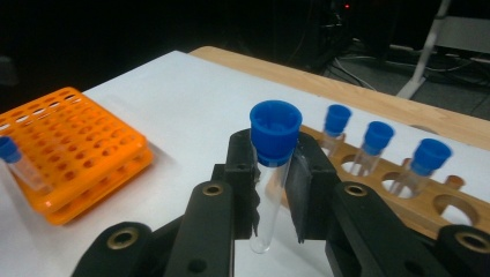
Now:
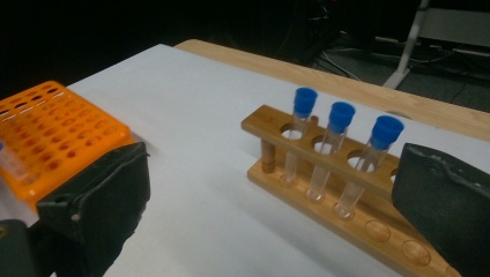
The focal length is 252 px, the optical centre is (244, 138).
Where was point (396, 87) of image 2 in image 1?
[411, 96]
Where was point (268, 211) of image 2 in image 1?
[290, 231]
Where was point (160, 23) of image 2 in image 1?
[173, 29]
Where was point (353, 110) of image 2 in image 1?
[391, 131]
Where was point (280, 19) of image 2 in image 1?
[293, 26]
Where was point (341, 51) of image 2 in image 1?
[354, 59]
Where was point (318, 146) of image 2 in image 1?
[348, 165]
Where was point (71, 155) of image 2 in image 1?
[87, 165]
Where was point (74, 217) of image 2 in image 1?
on the gripper
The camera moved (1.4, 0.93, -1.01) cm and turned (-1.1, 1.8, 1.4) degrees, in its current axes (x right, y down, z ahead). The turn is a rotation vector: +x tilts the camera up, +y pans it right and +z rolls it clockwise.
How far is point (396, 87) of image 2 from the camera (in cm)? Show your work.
Match in image 1: (411, 96)
Lens distortion: small
Without the rotation = (411, 96) rotated by (1.1, -1.8, -1.4) degrees = (399, 88)
Disparity in x = 399 − 396 = 3 px, too small to triangulate
Estimated depth ≈ 146.3 cm
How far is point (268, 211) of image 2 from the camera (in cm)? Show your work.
Match in image 1: (290, 231)
Lens distortion: small
Without the rotation = (290, 231) rotated by (1.1, -1.8, -1.4) degrees = (284, 224)
Disparity in x = 284 − 268 = 16 px
Pixels from centre = 284 − 244 = 40 px
Depth = (focal length × move right − pixels from centre × move ahead) ÷ disparity = (252 × 1.4 − 40 × (-1.01)) ÷ 16 = (352.8 − (-40.4)) ÷ 16 = 393.2 ÷ 16 = 24.6 cm
